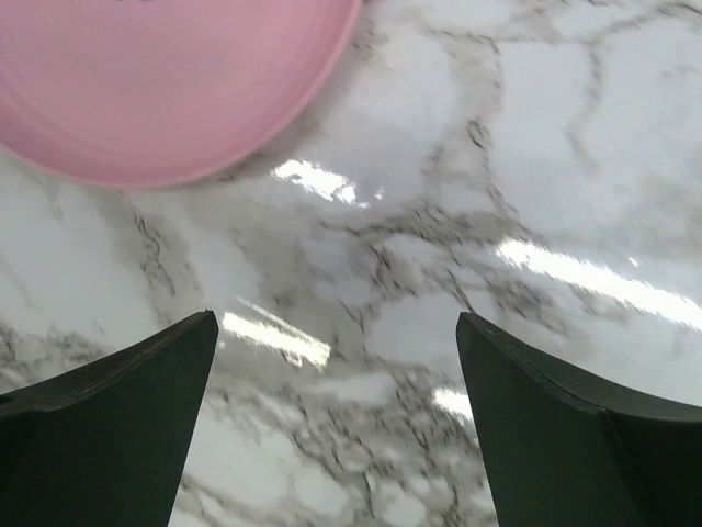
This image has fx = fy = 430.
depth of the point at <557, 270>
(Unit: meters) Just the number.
0.196
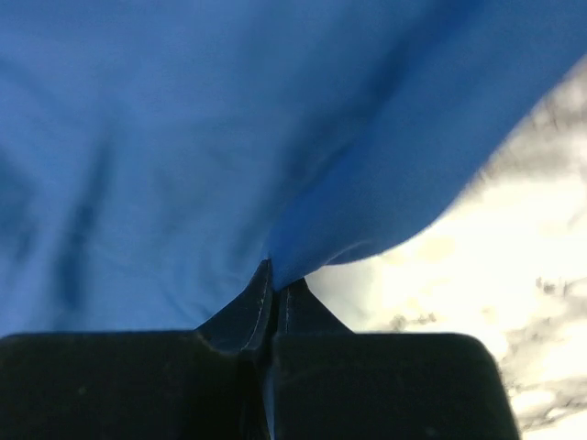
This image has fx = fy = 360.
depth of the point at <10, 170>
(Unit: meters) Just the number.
0.196
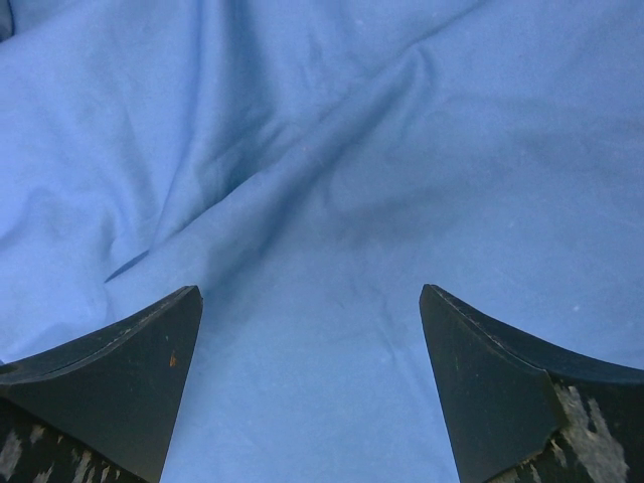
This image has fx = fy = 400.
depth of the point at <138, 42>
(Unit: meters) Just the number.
0.221
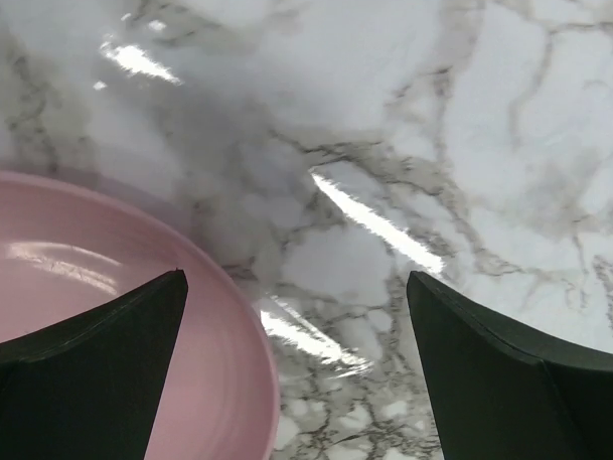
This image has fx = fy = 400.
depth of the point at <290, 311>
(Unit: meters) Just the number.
0.188
